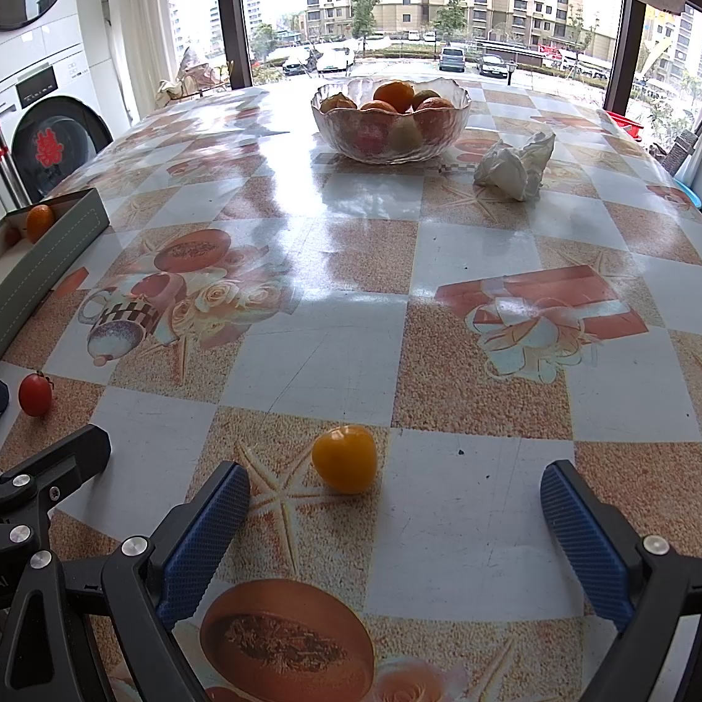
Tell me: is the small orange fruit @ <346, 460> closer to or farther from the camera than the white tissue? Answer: closer
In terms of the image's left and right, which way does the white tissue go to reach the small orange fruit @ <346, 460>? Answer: left
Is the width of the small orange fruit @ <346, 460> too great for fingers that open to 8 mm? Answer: Yes
